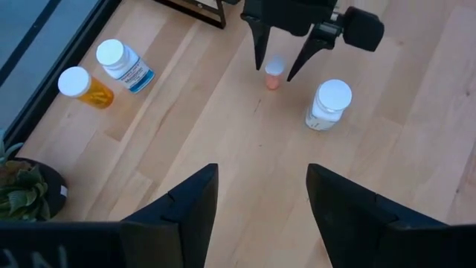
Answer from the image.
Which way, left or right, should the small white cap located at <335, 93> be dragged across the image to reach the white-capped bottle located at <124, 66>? Left
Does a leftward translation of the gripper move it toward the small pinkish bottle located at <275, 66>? No
